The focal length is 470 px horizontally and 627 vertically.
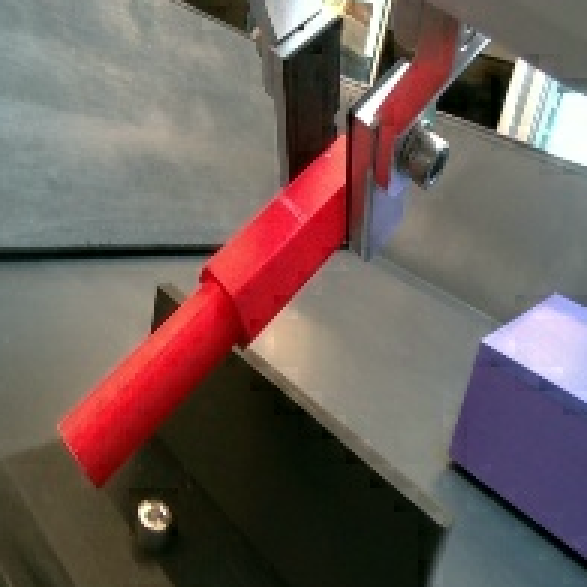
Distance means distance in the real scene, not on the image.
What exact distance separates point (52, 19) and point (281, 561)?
345 mm

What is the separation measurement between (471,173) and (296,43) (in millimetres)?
462

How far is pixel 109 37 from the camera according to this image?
389 millimetres

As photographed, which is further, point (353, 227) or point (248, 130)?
point (248, 130)

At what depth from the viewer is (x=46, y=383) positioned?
20.1 centimetres

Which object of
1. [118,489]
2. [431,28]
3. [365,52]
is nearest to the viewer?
[431,28]

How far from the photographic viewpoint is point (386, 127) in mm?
109

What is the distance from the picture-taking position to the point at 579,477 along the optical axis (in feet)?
0.656

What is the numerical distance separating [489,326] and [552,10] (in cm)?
45.6

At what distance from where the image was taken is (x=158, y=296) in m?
0.177

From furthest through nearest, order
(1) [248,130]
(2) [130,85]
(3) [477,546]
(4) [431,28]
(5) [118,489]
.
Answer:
(1) [248,130], (2) [130,85], (3) [477,546], (5) [118,489], (4) [431,28]

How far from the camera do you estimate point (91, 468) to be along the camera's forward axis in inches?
4.29

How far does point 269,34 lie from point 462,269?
1.494 ft

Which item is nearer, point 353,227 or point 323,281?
point 353,227

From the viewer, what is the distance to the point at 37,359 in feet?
0.698

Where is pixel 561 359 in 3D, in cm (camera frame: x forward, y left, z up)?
(24.0, -14.1, -2.6)

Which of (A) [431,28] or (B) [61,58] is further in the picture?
(B) [61,58]

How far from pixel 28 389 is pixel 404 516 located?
0.511ft

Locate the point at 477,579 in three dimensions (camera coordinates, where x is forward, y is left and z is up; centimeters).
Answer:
(17.8, -7.2, -8.4)

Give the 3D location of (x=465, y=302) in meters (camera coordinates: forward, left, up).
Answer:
(0.523, -0.194, -0.008)

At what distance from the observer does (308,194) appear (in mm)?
130

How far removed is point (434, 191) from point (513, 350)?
1.154ft

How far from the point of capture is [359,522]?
0.414 feet
